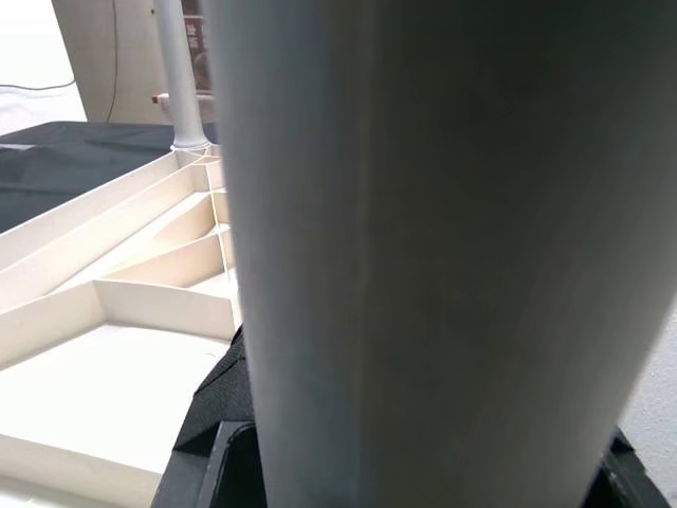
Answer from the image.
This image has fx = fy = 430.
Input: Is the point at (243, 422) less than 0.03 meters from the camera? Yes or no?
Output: no
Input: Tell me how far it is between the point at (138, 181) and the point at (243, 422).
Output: 0.418 meters
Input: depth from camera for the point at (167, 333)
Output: 0.268 meters
